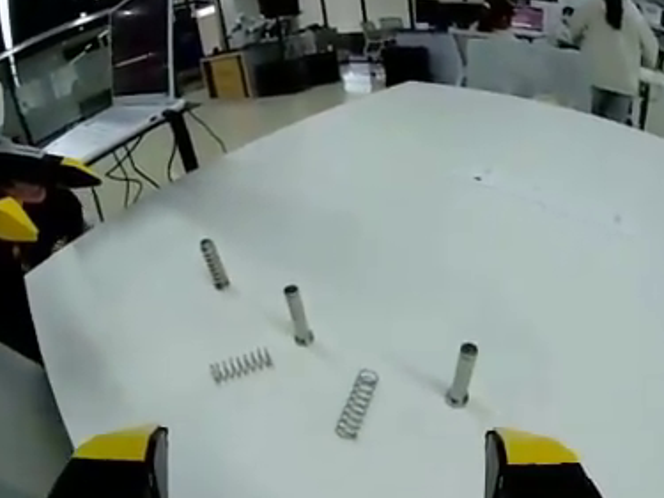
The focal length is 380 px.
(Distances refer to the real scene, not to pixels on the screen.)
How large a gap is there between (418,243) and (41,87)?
657.1 cm

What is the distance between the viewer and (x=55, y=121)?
454.8 centimetres

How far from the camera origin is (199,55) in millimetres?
5170

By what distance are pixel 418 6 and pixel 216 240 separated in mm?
5461

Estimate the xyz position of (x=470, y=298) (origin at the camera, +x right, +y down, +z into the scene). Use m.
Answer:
(0.128, 0.044, 0.328)

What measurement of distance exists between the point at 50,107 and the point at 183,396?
6.470 metres

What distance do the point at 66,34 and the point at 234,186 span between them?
639.0 cm

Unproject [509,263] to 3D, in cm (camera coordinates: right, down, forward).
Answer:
(18.5, 1.3, 36.1)

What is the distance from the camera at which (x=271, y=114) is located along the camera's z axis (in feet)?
12.913

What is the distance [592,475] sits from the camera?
0.562ft

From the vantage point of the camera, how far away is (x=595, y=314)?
28.4 cm

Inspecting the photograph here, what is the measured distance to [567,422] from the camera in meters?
0.210

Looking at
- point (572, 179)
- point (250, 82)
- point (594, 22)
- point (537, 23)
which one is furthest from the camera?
point (250, 82)

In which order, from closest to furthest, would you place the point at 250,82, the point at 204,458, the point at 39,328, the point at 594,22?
the point at 204,458, the point at 39,328, the point at 594,22, the point at 250,82

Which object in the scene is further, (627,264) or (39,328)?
(39,328)

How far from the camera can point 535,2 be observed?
7.686 feet

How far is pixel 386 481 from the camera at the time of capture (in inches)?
8.04

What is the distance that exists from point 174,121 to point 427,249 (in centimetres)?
63.6

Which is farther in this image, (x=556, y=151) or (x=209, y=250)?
(x=556, y=151)

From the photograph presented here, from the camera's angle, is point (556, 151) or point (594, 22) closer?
point (556, 151)

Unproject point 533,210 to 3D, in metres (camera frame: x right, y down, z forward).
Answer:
(0.262, -0.054, 0.437)

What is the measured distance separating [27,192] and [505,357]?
46.3cm

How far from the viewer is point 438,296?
0.335 metres
